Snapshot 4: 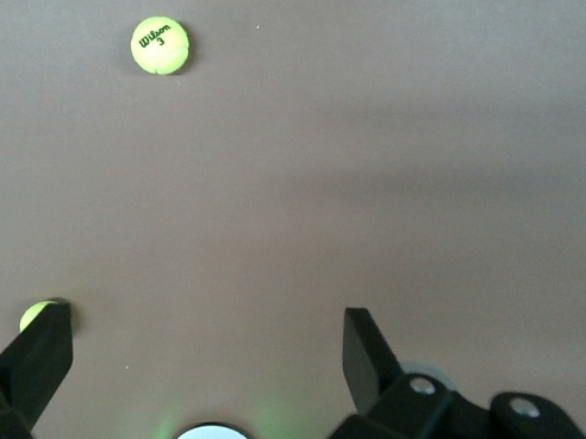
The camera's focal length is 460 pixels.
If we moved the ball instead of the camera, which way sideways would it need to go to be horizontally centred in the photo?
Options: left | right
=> right
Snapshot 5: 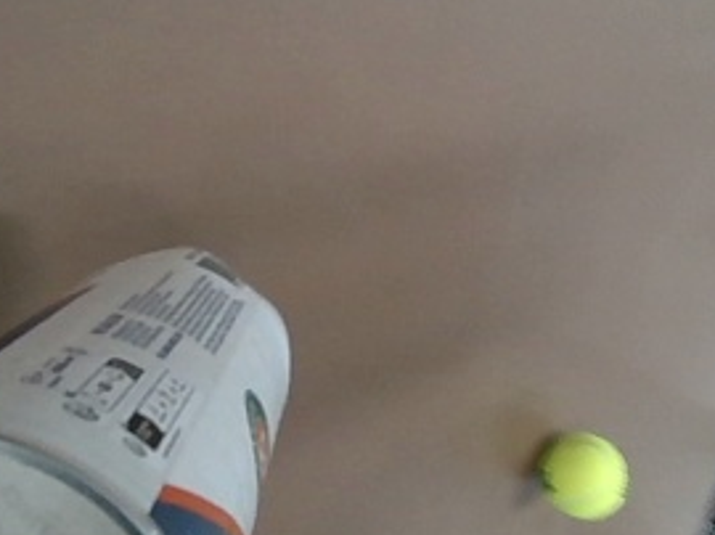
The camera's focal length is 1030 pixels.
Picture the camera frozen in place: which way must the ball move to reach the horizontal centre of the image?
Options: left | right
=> left
